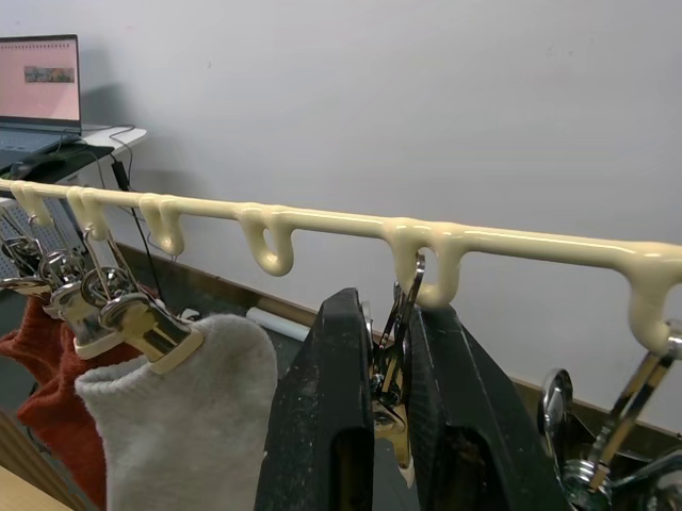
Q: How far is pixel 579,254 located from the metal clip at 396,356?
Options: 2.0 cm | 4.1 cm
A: 4.1 cm
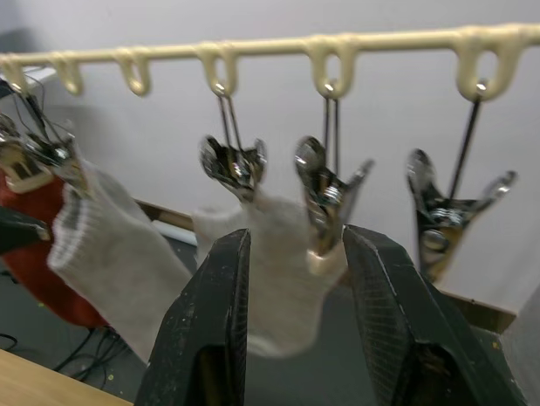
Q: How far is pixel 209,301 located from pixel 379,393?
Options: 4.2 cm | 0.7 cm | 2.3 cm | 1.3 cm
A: 4.2 cm
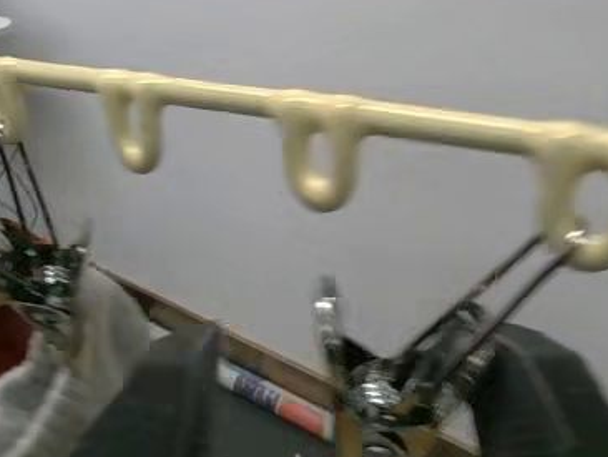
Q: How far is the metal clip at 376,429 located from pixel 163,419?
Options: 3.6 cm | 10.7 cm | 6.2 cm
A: 3.6 cm
